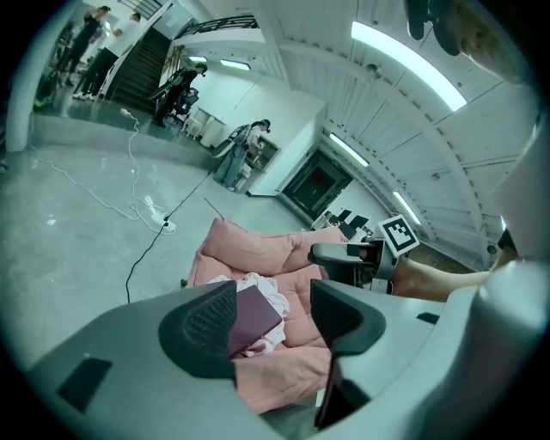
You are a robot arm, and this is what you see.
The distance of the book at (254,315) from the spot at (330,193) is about 554 cm.
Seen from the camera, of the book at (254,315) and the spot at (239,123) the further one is the spot at (239,123).
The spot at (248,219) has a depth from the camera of 233 cm.
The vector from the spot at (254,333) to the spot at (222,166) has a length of 283 cm.
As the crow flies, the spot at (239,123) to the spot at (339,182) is 429 cm.
